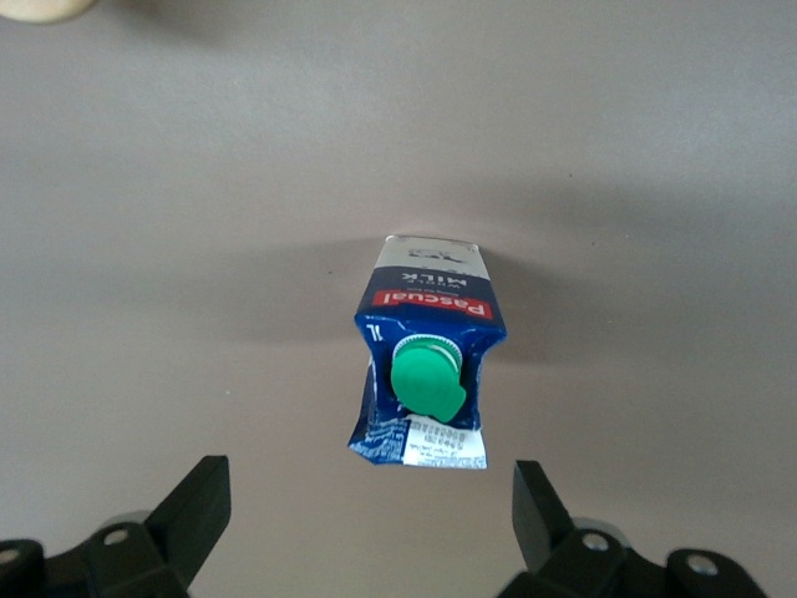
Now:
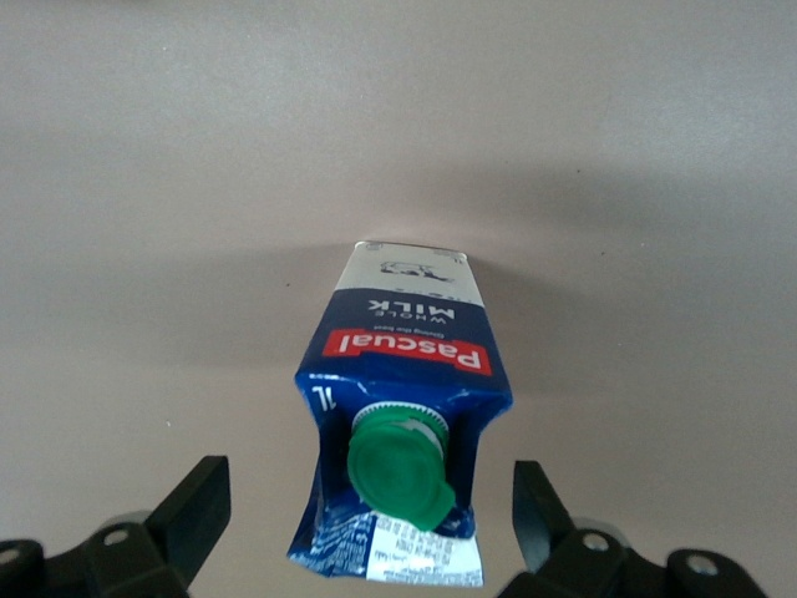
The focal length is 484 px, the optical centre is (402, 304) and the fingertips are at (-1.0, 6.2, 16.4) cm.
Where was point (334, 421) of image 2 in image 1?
[381, 349]
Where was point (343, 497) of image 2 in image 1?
[387, 403]
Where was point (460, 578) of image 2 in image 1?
[470, 461]
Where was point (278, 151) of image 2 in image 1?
[323, 162]
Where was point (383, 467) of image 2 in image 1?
[415, 378]
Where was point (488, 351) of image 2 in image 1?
[491, 305]
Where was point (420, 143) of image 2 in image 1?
[439, 155]
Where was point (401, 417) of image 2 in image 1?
[428, 344]
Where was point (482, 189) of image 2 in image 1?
[490, 192]
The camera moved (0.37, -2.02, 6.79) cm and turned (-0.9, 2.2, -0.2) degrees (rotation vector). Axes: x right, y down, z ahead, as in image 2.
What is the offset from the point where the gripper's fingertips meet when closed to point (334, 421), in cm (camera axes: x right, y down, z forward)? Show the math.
In image 1: (381, 349)
Lens distortion: small
Without the rotation = (381, 349) rotated by (0.9, -2.2, 0.2) degrees = (362, 341)
Parallax in y = 341 - 421 = -80 px
Pixels from centre = 341 - 304 = 37 px
Depth = (focal length × move down - pixels from centre × move ahead) / parallax = (484 × (-2.02) - 37 × 6.79) / (-80) = (-977.68 - 251.23) / (-80) = -1228.91 / (-80) = 15.4 cm
Right of the camera = (x - centre x) × depth / focal length = (334 - 402) × 15.4 / 484 = -2.2 cm
Down from the camera = (y - centre y) × depth / focal length = (421 - 304) × 15.4 / 484 = 3.7 cm
Offset = (right, down, depth) - fingertips = (-2.2, 3.7, 15.4) - (-1.0, 6.2, 16.4) = (-1.2, -2.5, -1.0) cm
Between the fingers? no
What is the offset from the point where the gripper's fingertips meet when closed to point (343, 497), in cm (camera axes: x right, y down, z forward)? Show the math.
In image 1: (387, 403)
Lens distortion: small
Without the rotation = (387, 403) rotated by (0.9, -2.2, 0.2) degrees = (368, 395)
Parallax in y = 395 - 497 = -102 px
Pixels from centre = 395 - 304 = 91 px
Depth = (focal length × move down - pixels from centre × move ahead) / parallax = (484 × (-2.02) - 91 × 6.79) / (-102) = (-977.68 - 617.89) / (-102) = -1595.57 / (-102) = 15.6 cm
Right of the camera = (x - centre x) × depth / focal length = (343 - 402) × 15.6 / 484 = -1.9 cm
Down from the camera = (y - centre y) × depth / focal length = (497 - 304) × 15.6 / 484 = 6.2 cm
Offset = (right, down, depth) - fingertips = (-1.9, 6.2, 15.6) - (-1.0, 6.2, 16.4) = (-0.9, 0.0, -0.8) cm
Between the fingers? yes
